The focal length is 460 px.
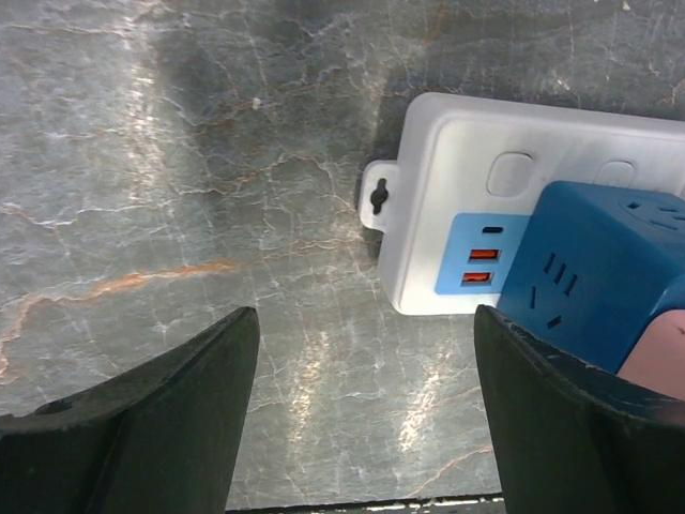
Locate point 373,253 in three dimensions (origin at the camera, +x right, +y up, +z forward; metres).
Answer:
(0.013, 0.002, 0.193)

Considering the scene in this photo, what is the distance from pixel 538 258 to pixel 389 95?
0.251 feet

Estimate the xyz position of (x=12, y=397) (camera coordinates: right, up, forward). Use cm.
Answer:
(-13.7, -5.9, 19.9)

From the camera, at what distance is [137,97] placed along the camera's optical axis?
147mm

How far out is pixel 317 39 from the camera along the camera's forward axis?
0.147 meters

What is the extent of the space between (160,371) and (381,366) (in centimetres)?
14.9

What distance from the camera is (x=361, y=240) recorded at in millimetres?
189

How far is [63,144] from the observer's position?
0.151 m

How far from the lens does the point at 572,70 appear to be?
16.6 cm

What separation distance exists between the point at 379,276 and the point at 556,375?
0.107m

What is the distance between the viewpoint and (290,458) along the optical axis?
254 millimetres

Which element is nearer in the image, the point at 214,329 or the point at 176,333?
the point at 214,329

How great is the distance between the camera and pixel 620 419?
60 millimetres

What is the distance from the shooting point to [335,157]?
0.554 ft

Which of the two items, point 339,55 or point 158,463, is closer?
point 158,463

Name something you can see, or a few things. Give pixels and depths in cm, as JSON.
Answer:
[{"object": "blue cube", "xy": [637, 268], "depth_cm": 11.6}]

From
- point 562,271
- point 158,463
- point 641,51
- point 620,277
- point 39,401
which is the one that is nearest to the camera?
point 158,463

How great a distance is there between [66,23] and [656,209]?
0.185 meters
